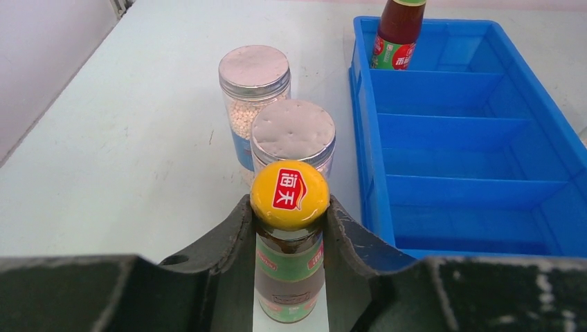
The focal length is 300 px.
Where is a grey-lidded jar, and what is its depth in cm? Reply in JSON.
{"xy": [292, 129], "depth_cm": 19.7}
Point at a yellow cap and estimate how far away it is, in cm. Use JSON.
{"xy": [290, 194], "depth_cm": 11.9}
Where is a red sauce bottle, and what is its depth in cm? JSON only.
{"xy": [400, 24], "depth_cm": 35.2}
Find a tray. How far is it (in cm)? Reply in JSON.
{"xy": [471, 153], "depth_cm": 36.8}
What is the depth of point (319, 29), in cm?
55.2
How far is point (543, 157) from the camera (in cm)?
30.5
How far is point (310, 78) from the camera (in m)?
0.465
